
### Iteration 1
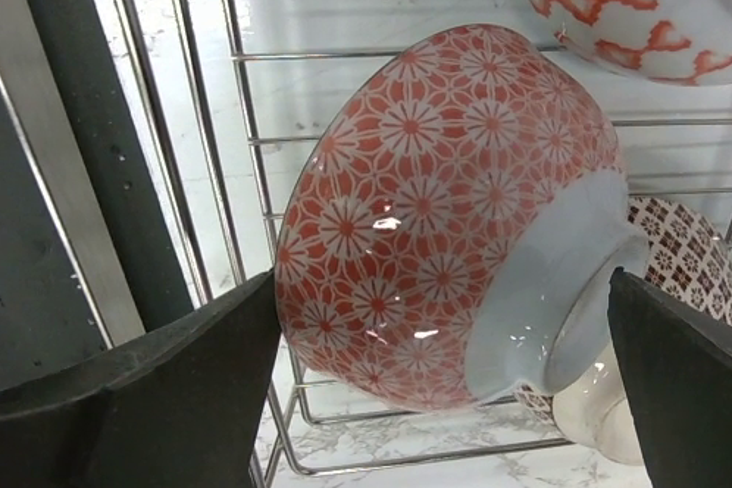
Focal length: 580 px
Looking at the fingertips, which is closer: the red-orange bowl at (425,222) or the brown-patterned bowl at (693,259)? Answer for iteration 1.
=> The red-orange bowl

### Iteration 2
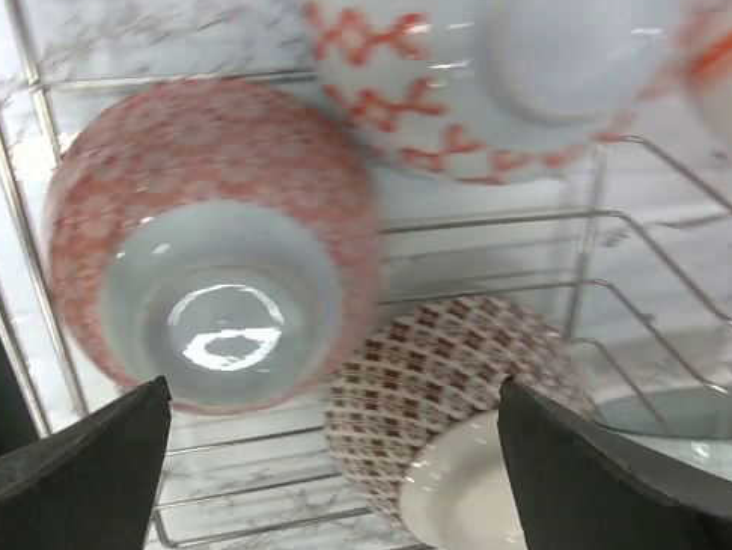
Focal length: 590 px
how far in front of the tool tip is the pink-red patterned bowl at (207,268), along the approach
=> 3 centimeters
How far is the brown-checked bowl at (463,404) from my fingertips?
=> 7 centimeters
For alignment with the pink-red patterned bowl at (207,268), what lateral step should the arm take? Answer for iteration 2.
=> Left: 3 centimeters
